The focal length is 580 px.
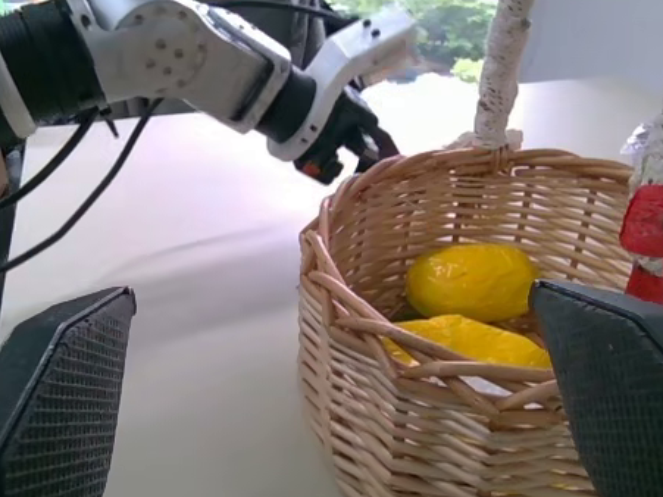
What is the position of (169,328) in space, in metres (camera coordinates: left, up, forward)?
(0.097, -0.048, 0.339)

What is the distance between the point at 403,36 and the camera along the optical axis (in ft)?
1.172

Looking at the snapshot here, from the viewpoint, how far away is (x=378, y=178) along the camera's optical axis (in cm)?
30.1

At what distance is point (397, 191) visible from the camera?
0.312 meters

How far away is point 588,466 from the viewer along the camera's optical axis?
87mm

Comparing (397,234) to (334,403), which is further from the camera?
(397,234)

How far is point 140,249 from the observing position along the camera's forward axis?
42.0 cm

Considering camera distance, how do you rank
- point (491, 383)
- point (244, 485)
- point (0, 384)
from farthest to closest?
1. point (244, 485)
2. point (491, 383)
3. point (0, 384)

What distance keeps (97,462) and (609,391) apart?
7.1cm

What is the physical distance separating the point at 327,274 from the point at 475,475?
0.085 meters

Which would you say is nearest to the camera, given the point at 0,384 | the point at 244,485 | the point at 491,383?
the point at 0,384

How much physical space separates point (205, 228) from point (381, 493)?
285 mm

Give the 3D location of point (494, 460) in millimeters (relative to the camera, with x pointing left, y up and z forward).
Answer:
(-50, -65, 179)

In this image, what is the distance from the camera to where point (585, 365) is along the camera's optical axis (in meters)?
0.089

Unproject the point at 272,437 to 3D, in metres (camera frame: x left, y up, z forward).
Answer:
(0.028, -0.090, 0.270)

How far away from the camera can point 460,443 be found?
18.1 centimetres

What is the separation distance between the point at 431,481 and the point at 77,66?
243 mm

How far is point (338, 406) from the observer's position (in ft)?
0.726

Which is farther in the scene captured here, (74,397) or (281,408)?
(281,408)

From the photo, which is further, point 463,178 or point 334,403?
point 463,178

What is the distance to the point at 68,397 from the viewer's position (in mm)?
68

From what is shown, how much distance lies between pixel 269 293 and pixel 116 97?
0.150m

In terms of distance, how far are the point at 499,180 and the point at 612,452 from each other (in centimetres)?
25.7
